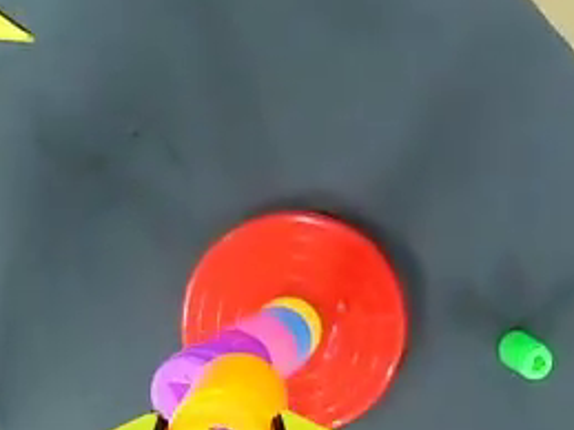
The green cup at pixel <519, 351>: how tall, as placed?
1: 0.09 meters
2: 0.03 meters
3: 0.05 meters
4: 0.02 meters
3
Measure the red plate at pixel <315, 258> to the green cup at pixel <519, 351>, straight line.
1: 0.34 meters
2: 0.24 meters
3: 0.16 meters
3
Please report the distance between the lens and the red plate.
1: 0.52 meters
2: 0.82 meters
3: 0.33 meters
3
